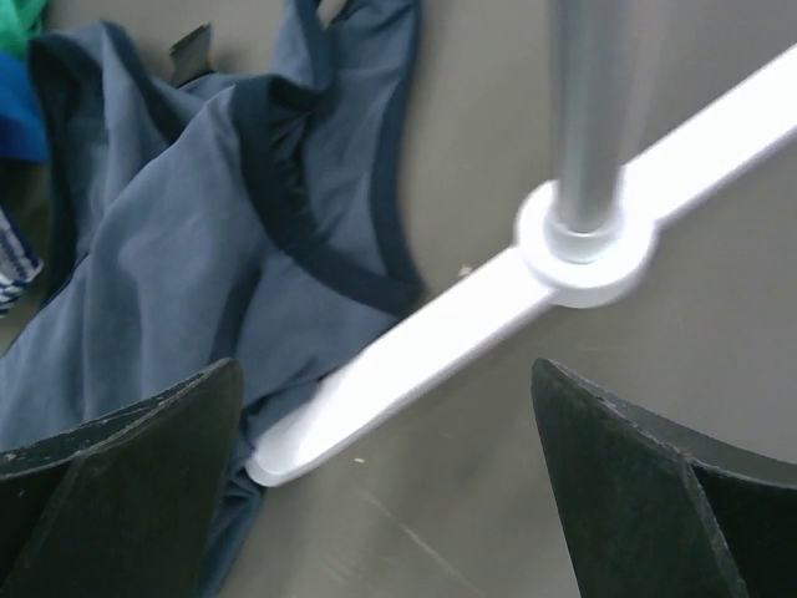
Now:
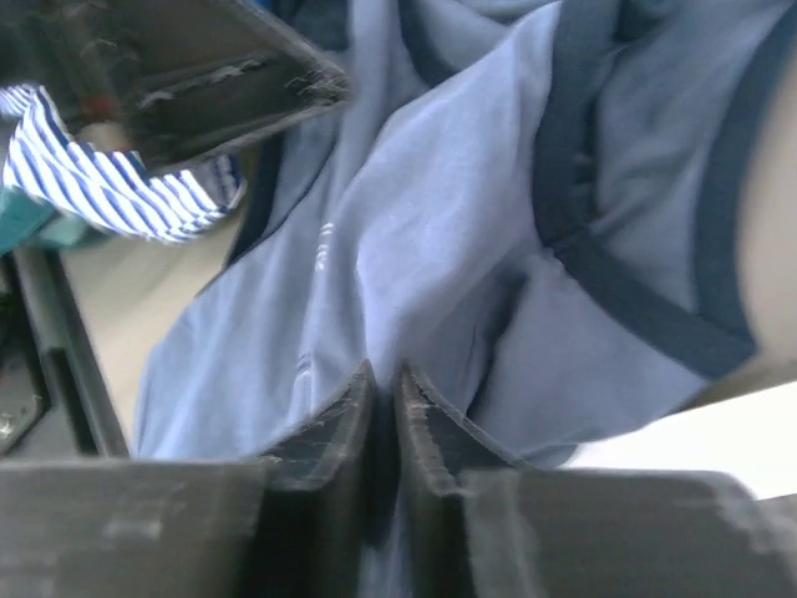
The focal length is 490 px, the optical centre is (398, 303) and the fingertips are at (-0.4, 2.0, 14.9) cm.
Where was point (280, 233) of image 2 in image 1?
[69, 285]
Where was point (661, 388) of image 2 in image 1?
[361, 326]
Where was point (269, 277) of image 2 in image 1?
[61, 319]
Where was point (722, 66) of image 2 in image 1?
[372, 117]
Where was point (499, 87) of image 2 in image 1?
[205, 140]
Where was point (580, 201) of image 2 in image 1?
[304, 218]
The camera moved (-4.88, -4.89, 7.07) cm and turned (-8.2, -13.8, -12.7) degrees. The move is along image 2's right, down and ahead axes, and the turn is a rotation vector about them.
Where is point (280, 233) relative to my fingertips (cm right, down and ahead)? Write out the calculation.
Same point in image 1: (69, 285)
Lens distortion: small
With the camera's turn undone = (69, 285) rotated by (8.2, 13.8, 12.7) degrees = (230, 167)
Shift in y = 167 − 233 = -66 px
Pixels from centre = 167 − 303 = -136 px
Depth = (focal length × move down − pixels from centre × move ahead) / shift = (490 × (-4.89) − (-136) × 7.07) / (-66) = (-2396.1 − (-961.52)) / (-66) = -1434.58 / (-66) = 21.7 cm
Right of the camera = (x − centre x) × depth / focal length = (280 − 398) × 21.7 / 490 = -5.2 cm
Down from the camera = (y − centre y) × depth / focal length = (233 − 303) × 21.7 / 490 = -3.1 cm
From the fingertips = (right, down, depth) − fingertips = (-5.2, -3.1, 21.7) − (-0.4, 2.0, 14.9) = (-4.8, -5.1, 6.8) cm
Between the fingers? no
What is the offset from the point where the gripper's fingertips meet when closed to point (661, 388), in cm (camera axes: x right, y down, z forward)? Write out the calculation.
Same point in image 1: (361, 326)
Lens distortion: small
With the camera's turn undone = (361, 326) rotated by (8.2, 13.8, 12.7) degrees = (483, 260)
Shift in x = 483 − 661 = -178 px
Pixels from centre = 483 − 398 = 85 px
Depth = (focal length × move right − pixels from centre × move ahead) / shift = (490 × (-4.88) − 85 × 7.07) / (-178) = (-2391.2 − 600.95) / (-178) = -2992.15 / (-178) = 16.8 cm
Right of the camera = (x − centre x) × depth / focal length = (661 − 398) × 16.8 / 490 = 9.0 cm
Down from the camera = (y − centre y) × depth / focal length = (388 − 303) × 16.8 / 490 = 2.9 cm
From the fingertips = (right, down, depth) − fingertips = (9.0, 2.9, 16.8) − (-0.4, 2.0, 14.9) = (9.4, 0.9, 1.9) cm
Between the fingers? no
